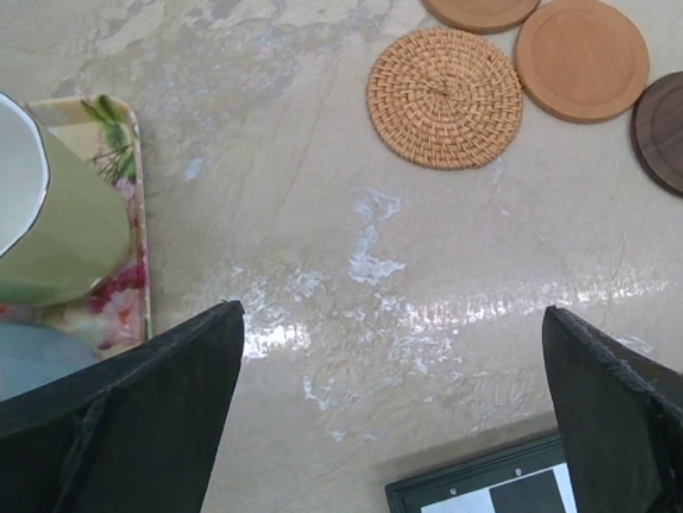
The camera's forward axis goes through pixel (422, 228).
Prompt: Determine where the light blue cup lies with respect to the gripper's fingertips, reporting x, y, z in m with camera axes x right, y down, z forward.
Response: [-0.149, 0.025, 0.058]

